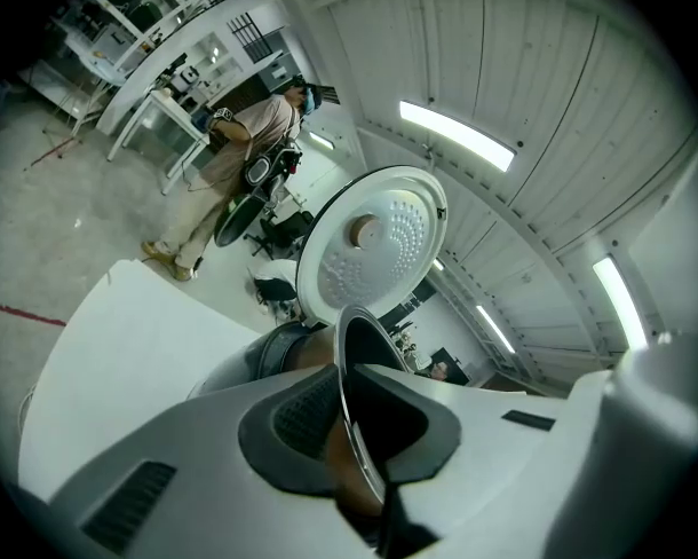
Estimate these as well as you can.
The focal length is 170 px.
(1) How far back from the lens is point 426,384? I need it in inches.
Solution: Close to 3.0 inches.
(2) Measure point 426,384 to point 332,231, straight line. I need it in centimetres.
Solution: It comes to 14.5 centimetres.
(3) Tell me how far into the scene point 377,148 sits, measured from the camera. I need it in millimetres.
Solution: Estimated at 2779 millimetres.
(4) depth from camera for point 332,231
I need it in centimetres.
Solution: It's 16.5 centimetres away.
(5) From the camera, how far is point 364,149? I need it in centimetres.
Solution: I'd say 291.1 centimetres.
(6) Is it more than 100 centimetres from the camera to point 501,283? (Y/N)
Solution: Y
